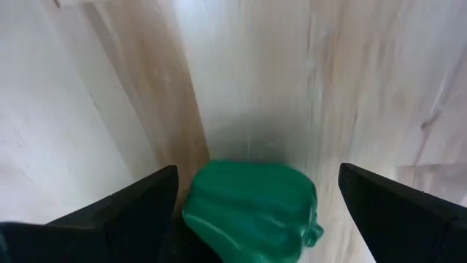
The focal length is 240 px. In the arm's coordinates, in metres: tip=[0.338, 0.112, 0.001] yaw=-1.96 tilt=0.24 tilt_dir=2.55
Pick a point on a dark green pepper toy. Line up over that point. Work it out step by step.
Dark green pepper toy: pixel (251, 210)
Where the gripper would land: (257, 175)
Offset right in the image ~ -0.003 m
Offset up in the image ~ 0.003 m
Image right, in the arm's axes = (cos(yaw), sin(yaw)) = (cos(-1.96), sin(-1.96)) = (-0.379, -0.925)
Image up, in the arm's axes = (-sin(yaw), cos(yaw)) = (0.925, -0.379)
Move = offset right * image right + offset up * image up = -0.003 * (-0.379, -0.925) + 0.003 * (0.925, -0.379) = (0.004, 0.002) m
New position = tip + move = (0.338, 0.112) + (0.004, 0.002) = (0.342, 0.114) m
Length of the move = sqrt(0.004**2 + 0.002**2) = 0.004 m
Lined up before moving (within 0.02 m)? 0.004 < 0.02, so yes
